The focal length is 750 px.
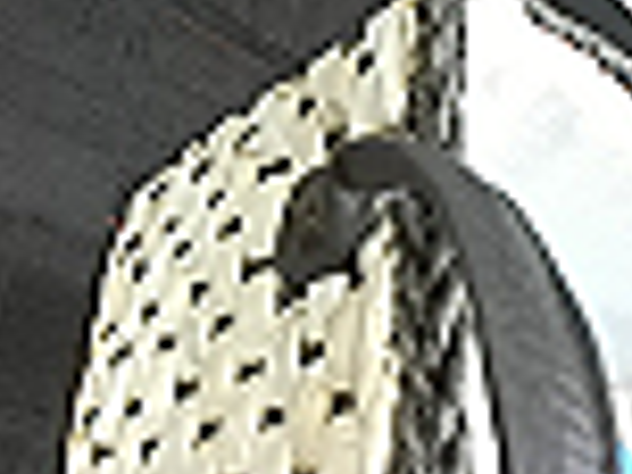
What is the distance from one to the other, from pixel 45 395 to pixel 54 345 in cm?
5.6

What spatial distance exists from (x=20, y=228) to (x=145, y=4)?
36.9 centimetres

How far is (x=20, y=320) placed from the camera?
2.715 ft

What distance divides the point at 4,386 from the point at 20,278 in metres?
0.121

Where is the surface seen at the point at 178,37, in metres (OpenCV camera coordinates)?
(-0.190, -0.276, 1.054)

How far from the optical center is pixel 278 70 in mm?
1163

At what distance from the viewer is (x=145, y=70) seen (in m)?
1.007

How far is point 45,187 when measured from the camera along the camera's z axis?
34.74 inches

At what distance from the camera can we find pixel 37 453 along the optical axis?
80.4cm

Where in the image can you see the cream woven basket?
(245, 411)

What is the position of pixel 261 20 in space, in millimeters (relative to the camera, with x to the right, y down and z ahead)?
(-82, -330, 1161)

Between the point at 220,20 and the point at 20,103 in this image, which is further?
the point at 220,20

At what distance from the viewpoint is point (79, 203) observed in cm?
90.3

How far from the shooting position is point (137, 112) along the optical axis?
38.75 inches

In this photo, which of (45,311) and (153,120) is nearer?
(45,311)

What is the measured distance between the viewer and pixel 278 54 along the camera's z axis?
46.06 inches

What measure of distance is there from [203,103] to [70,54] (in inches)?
7.46
